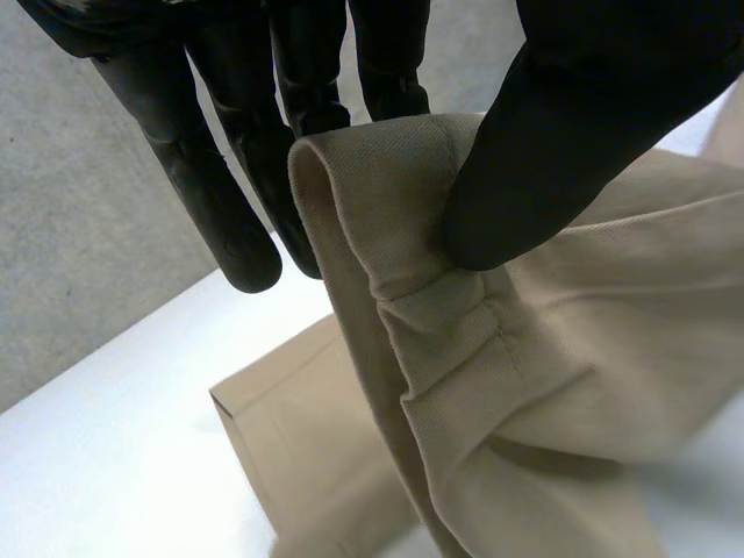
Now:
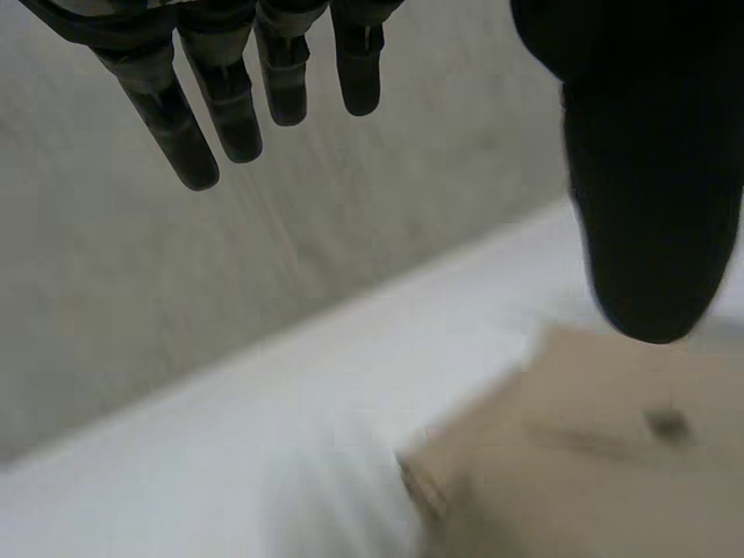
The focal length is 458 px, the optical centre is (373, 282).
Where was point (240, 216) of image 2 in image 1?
[128, 190]
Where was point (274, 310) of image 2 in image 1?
[177, 271]
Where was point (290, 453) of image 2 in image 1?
[221, 377]
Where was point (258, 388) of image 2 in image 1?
[179, 337]
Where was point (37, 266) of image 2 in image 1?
out of view
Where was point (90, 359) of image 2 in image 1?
[4, 344]
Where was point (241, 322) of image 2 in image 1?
[148, 286]
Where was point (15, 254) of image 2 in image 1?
out of view
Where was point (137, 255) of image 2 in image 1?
[32, 239]
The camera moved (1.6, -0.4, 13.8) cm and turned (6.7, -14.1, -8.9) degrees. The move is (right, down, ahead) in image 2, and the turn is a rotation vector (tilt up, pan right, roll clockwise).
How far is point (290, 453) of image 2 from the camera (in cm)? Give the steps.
Match in image 1: (221, 377)
Lens distortion: small
Corrected for the turn = (221, 377) rotated by (-6.7, 14.1, 8.9) degrees = (320, 412)
Disparity in y = 412 - 453 = -41 px
Pixels from centre = 412 - 282 = 130 px
Depth = (focal length * move down - pixels from centre * move ahead) / disparity = (458 * (-0.4) - 130 * 13.8) / (-41) = (-183.2 - 1794) / (-41) = -1977.2 / (-41) = 48.2 cm
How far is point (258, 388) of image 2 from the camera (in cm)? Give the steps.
Match in image 1: (179, 337)
Lens distortion: small
Corrected for the turn = (179, 337) rotated by (-6.7, 14.1, 8.9) degrees = (290, 366)
Disparity in x = 290 - 258 = 32 px
Pixels from centre = 290 - 373 = -83 px
Depth = (focal length * move right - pixels from centre * move ahead) / disparity = (458 * 1.6 - (-83) * 13.8) / 32 = (732.8 - (-1145.4)) / 32 = 1878.2 / 32 = 58.7 cm
